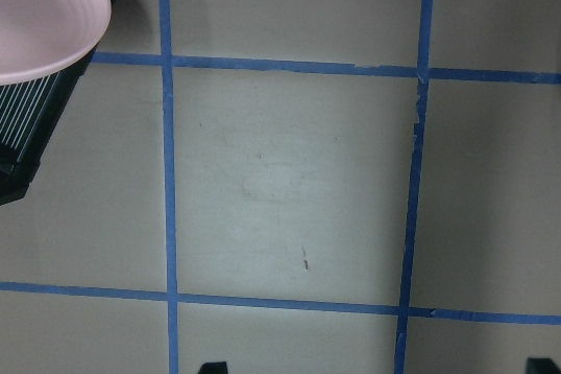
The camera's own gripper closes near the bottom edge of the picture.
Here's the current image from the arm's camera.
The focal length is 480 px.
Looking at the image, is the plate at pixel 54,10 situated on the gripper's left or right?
Left
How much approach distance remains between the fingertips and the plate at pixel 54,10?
26.6 cm
